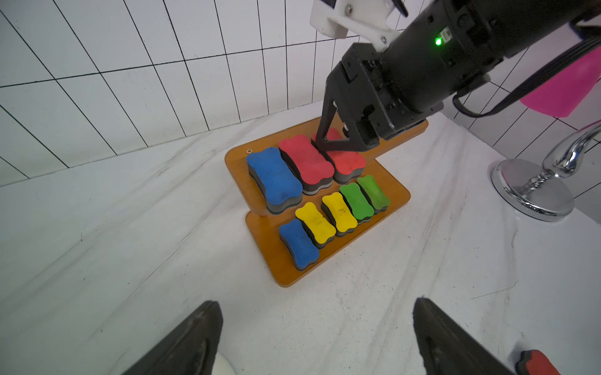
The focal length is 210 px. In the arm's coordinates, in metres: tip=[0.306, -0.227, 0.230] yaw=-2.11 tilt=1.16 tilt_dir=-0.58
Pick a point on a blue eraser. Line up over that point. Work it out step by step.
Blue eraser: pixel (303, 250)
Going straight down, the gripper lands at: (293, 349)
Offset right in the image ≈ 0.009 m
Offset up in the image ≈ 0.106 m
Image right, in the arm's axes = (cos(yaw), sin(yaw)) = (cos(-2.11), sin(-2.11)) = (-0.513, -0.858)
Image up, in the arm's axes = (-sin(yaw), cos(yaw)) = (0.858, -0.513)
Move = offset right × image right + offset up × image up = 0.009 × (-0.513, -0.858) + 0.106 × (0.858, -0.513) = (0.086, -0.062) m
Target = tip + move = (0.306, -0.227) + (0.086, -0.062) = (0.392, -0.289) m
Distance to move = √(0.086² + (-0.062)²) = 0.106 m
Lined up already (within 0.02 m)? 0.106 ≥ 0.02, so no
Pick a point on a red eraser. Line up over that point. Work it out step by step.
Red eraser: pixel (311, 168)
Going straight down, the gripper lands at: (293, 349)
Offset right in the image ≈ 0.006 m
Offset up in the image ≈ 0.132 m
Image right, in the arm's axes = (cos(yaw), sin(yaw)) = (cos(-2.11), sin(-2.11)) = (-0.513, -0.858)
Image up, in the arm's axes = (-sin(yaw), cos(yaw)) = (0.858, -0.513)
Move = offset right × image right + offset up × image up = 0.006 × (-0.513, -0.858) + 0.132 × (0.858, -0.513) = (0.110, -0.073) m
Target = tip + move = (0.306, -0.227) + (0.110, -0.073) = (0.416, -0.300) m
Distance to move = √(0.110² + (-0.073)²) = 0.132 m
Lined up already (within 0.02 m)? 0.132 ≥ 0.02, so no
